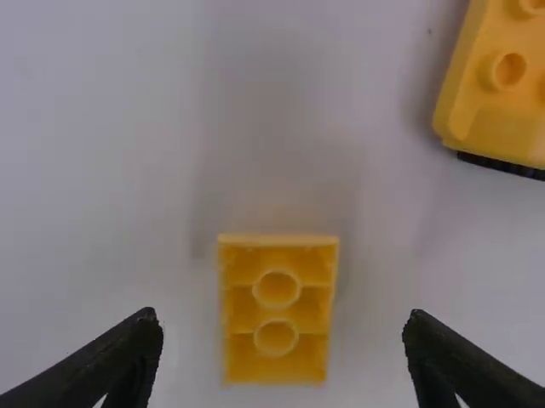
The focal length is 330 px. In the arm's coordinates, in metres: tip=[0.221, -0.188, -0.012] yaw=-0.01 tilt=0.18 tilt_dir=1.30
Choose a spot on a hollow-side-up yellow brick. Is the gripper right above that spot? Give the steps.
Hollow-side-up yellow brick: pixel (278, 330)
Going straight down, the gripper lands at: (281, 327)
Error right in the image ≈ -0.001 m
Error up in the image ≈ -0.002 m
Image right, in the arm's axes = (cos(yaw), sin(yaw)) = (cos(-0.01), sin(-0.01)) = (1.000, -0.010)
Image up, in the arm's axes = (-sin(yaw), cos(yaw)) = (0.010, 1.000)
Move = error right × image right + error up × image up = -0.001 × (1.000, -0.010) + (-0.002) × (0.010, 1.000) = (-0.001, -0.002) m
Target = tip + move = (0.221, -0.188) + (-0.001, -0.002) = (0.220, -0.190) m
Length of the move = √((-0.001)² + (-0.002)²) = 0.002 m
Lined up (within 0.02 m)? 0.002 < 0.02, so yes
